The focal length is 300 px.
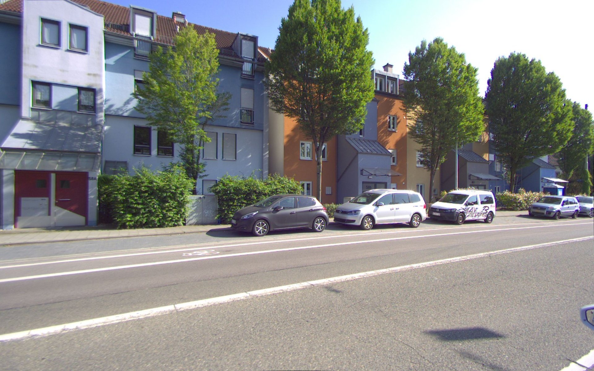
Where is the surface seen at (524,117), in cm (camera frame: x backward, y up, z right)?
(-2536, 560, 1872)

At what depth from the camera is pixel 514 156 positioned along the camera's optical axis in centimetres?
2814

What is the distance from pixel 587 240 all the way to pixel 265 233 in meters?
10.1

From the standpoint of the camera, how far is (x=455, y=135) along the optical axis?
21369 millimetres

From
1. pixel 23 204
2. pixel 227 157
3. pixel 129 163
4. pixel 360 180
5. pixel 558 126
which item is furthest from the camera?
pixel 558 126

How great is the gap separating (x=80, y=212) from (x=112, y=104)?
18.6ft

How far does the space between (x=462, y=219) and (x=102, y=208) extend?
1865cm

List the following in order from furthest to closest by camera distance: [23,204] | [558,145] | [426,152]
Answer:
[558,145] > [426,152] > [23,204]

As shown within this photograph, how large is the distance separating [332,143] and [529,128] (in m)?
20.1

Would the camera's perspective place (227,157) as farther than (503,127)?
No

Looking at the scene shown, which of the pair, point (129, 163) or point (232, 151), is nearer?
point (129, 163)

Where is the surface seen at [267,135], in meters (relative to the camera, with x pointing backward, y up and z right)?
(-22.75, 3.72, -2.36)

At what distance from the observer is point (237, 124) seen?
18116mm

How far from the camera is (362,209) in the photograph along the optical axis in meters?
13.2

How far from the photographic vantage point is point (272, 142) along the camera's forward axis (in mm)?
21966

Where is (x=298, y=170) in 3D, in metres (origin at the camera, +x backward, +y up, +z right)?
(-21.11, 1.16, -0.04)

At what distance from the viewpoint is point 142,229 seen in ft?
37.6

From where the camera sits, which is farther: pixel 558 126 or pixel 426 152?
pixel 558 126

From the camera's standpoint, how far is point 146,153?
1614 cm

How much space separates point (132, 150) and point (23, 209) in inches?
214

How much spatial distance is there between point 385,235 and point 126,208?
9822 mm

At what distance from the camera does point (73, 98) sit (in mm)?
13930

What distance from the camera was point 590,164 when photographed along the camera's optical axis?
3901 cm
